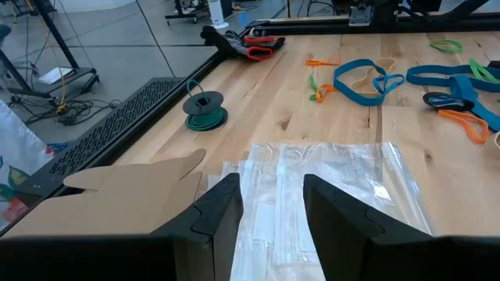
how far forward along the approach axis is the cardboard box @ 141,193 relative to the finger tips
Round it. 14 cm.
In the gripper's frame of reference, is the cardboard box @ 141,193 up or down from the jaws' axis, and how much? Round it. 9 cm down.
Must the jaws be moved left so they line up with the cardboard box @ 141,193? Yes.
